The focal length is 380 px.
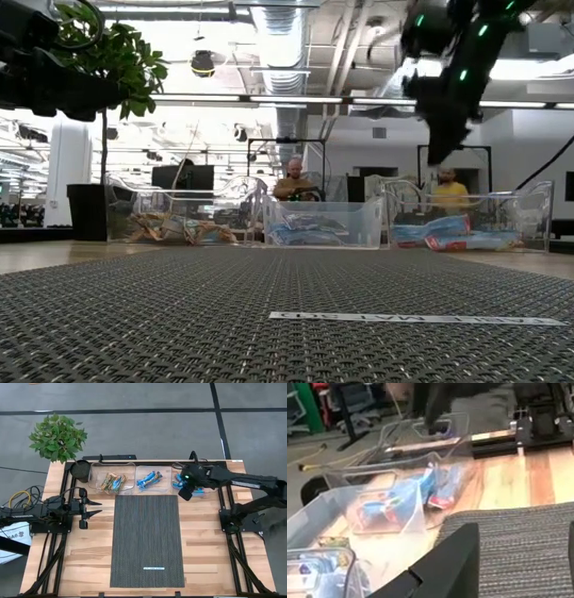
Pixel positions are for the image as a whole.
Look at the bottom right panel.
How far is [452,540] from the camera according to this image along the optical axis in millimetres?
91

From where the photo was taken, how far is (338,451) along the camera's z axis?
3857 mm

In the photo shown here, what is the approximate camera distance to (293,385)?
4.413 meters

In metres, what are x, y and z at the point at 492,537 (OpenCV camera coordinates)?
(0.077, 0.058, 0.466)

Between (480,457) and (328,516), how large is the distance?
0.311 meters

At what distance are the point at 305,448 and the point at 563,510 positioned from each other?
4086 millimetres

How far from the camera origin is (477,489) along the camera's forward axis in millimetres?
609

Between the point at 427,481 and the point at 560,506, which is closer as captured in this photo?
the point at 560,506

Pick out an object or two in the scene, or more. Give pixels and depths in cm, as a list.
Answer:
- mat (524, 578): 38.0 cm

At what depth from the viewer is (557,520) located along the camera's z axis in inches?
18.12

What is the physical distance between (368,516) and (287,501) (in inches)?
112.67

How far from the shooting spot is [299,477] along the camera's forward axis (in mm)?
3711

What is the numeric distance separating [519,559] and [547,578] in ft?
0.154

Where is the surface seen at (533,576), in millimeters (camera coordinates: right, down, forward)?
(105, 88, 380)

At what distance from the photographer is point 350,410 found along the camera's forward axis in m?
3.811

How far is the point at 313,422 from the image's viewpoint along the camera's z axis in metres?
4.446
